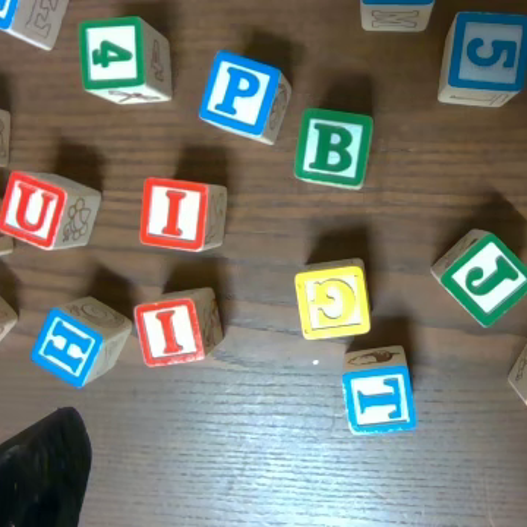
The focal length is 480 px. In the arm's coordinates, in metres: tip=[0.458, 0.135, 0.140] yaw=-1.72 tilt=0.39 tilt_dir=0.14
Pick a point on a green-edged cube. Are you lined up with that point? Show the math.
Green-edged cube: at (334, 148)
Spot straight below the gripper: (345, 325)
Gap right in the picture ≈ -0.005 m
Gap up in the picture ≈ 0.076 m
Picture right, in the arm's axes = (cos(yaw), sin(yaw)) = (cos(-1.72), sin(-1.72)) = (-0.149, -0.989)
Picture up, in the arm's axes = (-sin(yaw), cos(yaw)) = (0.989, -0.149)
Move = gap right * picture right + gap up * picture up = -0.005 * (-0.149, -0.989) + 0.076 * (0.989, -0.149) = (0.076, -0.006) m
Goal = tip + move = (0.458, 0.135) + (0.076, -0.006) = (0.534, 0.129) m
Length of the move = sqrt(0.076^2 + (-0.006)^2) = 0.076 m
Lined up (within 0.02 m)? 0.076 >= 0.02, so no
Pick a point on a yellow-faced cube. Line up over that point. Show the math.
Yellow-faced cube: at (330, 283)
Spot straight below the gripper: (345, 325)
Gap right in the picture ≈ -0.007 m
Gap up in the picture ≈ 0.019 m
Picture right, in the arm's axes = (cos(yaw), sin(yaw)) = (cos(-1.72), sin(-1.72)) = (-0.149, -0.989)
Picture up, in the arm's axes = (-sin(yaw), cos(yaw)) = (0.989, -0.149)
Move = gap right * picture right + gap up * picture up = -0.007 * (-0.149, -0.989) + 0.019 * (0.989, -0.149) = (0.020, 0.004) m
Goal = tip + move = (0.458, 0.135) + (0.020, 0.004) = (0.478, 0.139) m
Length of the move = sqrt(0.020^2 + 0.004^2) = 0.02040 m
Lined up to begin with (within 0.02 m)? 0.02040 >= 0.02, so no
